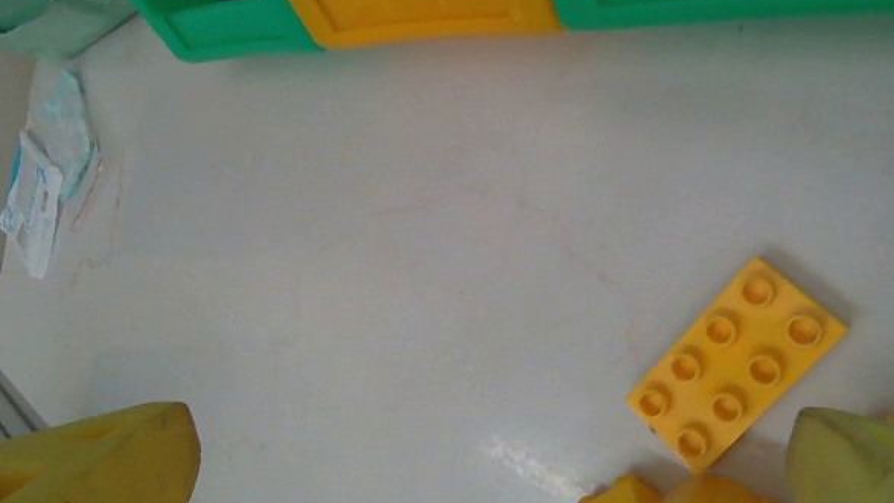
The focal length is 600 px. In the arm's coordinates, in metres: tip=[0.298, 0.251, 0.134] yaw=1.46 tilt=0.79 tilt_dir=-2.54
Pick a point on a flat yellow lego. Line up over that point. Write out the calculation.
Flat yellow lego: pixel (737, 365)
Going straight down, the gripper lands at: (687, 360)
Gap right in the picture ~ 0.014 m
Gap up in the picture ~ 0.000 m
Picture right, in the arm's axes = (cos(yaw), sin(yaw)) = (cos(1.46), sin(1.46)) = (0.111, 0.994)
Picture up, in the arm's axes = (-sin(yaw), cos(yaw)) = (-0.994, 0.111)
Move = gap right * picture right + gap up * picture up = 0.014 * (0.111, 0.994) + 0.000 * (-0.994, 0.111) = (0.002, 0.014) m
Goal = tip + move = (0.298, 0.251) + (0.002, 0.014) = (0.300, 0.265) m
Distance to move = sqrt(0.002**2 + 0.014**2) = 0.014 m
Lined up already (within 0.02 m)? 0.014 < 0.02, so yes
